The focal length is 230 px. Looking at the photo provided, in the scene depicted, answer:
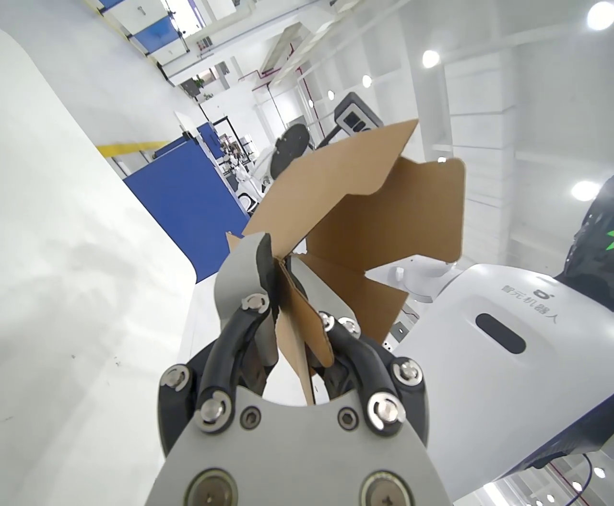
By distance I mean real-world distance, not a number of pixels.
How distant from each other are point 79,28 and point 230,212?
354.1 centimetres

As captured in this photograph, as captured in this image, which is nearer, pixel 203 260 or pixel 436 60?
pixel 203 260

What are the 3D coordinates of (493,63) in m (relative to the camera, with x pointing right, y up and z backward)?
(3.101, 3.125, -3.291)

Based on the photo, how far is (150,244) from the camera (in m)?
0.48

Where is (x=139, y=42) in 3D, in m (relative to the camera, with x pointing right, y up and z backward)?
(-3.109, 4.219, -4.072)

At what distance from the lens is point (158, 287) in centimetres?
43.2

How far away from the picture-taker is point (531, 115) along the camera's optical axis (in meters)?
3.29

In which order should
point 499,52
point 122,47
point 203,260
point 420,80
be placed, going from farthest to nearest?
1. point 420,80
2. point 122,47
3. point 499,52
4. point 203,260

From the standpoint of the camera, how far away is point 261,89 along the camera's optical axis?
6473 millimetres

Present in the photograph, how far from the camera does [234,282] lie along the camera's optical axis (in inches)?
3.87

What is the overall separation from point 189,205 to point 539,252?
6.02 metres

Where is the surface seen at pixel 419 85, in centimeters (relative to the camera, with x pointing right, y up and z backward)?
(249.1, 358.9, -451.3)

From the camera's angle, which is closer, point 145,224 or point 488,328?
point 488,328

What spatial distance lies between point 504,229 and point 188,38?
8273mm

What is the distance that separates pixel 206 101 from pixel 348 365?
8.12 m

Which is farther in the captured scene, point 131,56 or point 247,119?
point 247,119

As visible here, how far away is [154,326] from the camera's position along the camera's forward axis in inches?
14.53

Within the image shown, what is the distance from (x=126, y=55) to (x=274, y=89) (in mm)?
4044

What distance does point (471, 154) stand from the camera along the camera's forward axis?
4.53 metres

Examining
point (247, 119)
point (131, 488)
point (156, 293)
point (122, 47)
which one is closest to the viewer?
point (131, 488)

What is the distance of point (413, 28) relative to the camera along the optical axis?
3.90 metres

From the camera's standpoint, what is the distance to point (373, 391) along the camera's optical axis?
0.06 m

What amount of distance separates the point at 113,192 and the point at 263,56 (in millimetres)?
8281
